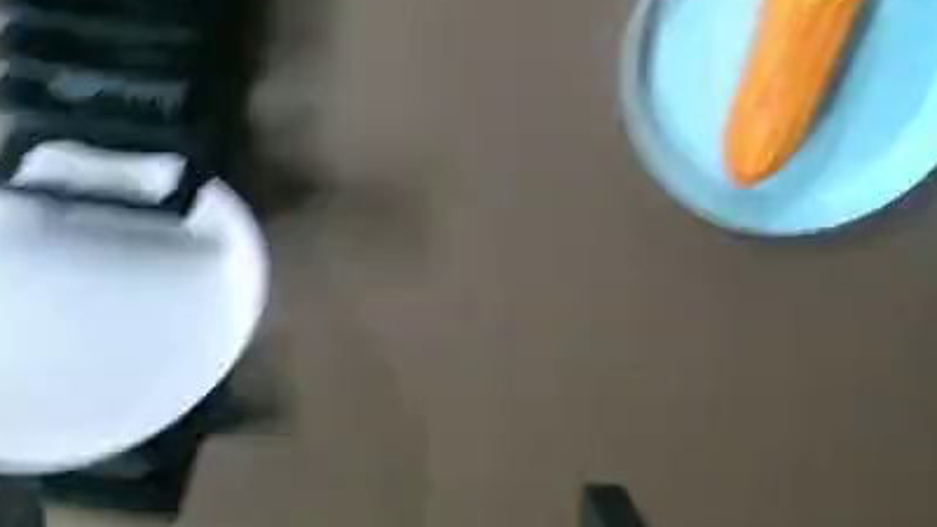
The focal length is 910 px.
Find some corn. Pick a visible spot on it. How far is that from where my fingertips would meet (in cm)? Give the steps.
Where the fingertips would meet: pixel (318, 492), depth ~ 15.6 cm
Corn: pixel (797, 50), depth ~ 44.3 cm
Ahead = object depth - fingertip depth = 44.3 - 15.6 = 28.7 cm
Right of the fingertips ~ 21.9 cm
Down from the fingertips ~ -11.6 cm
Total distance = sqrt(ahead**2 + right**2 + down**2) = sqrt(28.7**2 + 21.9**2 + (-11.6)**2) = 37.9 cm
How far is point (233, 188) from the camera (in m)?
0.51
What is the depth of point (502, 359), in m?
0.54
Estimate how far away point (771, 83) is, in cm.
45.2
